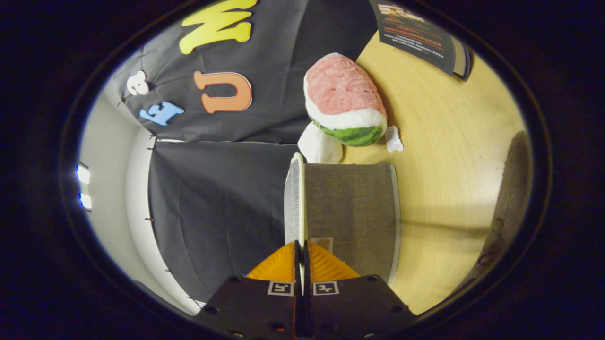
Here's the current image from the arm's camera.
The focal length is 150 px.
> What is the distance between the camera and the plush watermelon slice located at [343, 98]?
21.4 centimetres
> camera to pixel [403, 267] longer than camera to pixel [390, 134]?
No
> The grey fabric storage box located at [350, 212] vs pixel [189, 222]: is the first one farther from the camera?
No
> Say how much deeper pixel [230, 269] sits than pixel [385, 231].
67.7 centimetres
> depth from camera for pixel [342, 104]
21.7 centimetres
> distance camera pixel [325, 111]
24.7 centimetres
